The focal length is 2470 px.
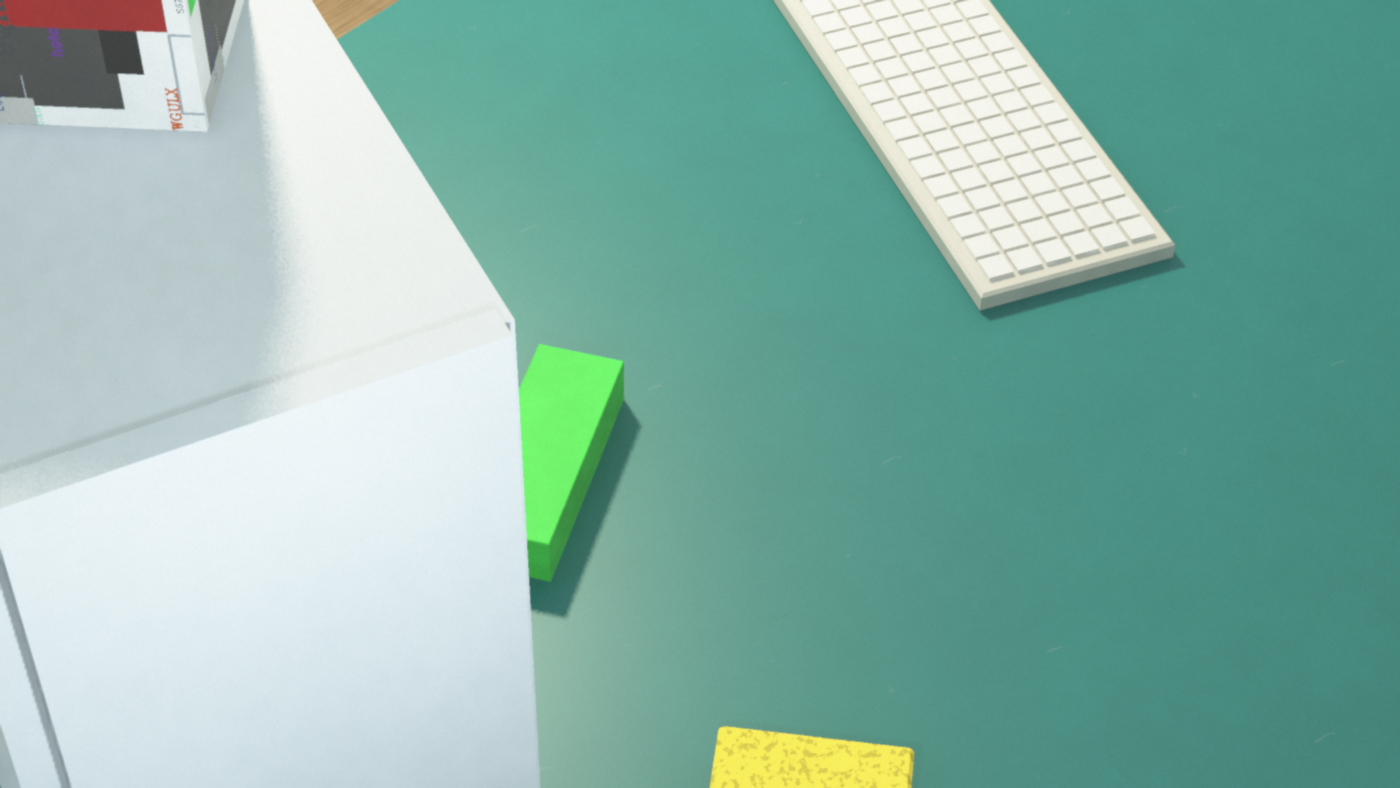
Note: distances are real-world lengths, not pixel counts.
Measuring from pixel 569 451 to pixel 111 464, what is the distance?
2.120ft

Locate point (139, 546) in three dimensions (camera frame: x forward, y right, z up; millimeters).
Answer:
(727, -165, -45)

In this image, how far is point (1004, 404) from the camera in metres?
1.414

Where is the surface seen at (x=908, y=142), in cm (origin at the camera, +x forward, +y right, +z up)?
(154.3, 13.0, 15.7)

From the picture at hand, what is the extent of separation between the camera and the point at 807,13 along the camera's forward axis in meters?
1.635

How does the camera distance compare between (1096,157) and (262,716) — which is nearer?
(262,716)

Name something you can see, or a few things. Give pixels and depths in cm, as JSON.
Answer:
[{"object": "block", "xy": [562, 443], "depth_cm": 134.5}]

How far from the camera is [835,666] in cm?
128.4

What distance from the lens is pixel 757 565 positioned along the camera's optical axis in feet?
4.362

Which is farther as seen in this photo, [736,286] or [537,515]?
[736,286]

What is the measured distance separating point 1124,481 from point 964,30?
0.383 m

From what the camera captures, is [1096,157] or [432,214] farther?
[1096,157]

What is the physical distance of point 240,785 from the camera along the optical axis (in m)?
0.828

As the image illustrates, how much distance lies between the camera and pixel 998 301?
1464 mm

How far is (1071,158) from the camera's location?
1.535 m

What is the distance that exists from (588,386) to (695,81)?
312mm

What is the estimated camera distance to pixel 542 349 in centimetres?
139.4

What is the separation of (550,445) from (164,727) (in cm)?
56.8
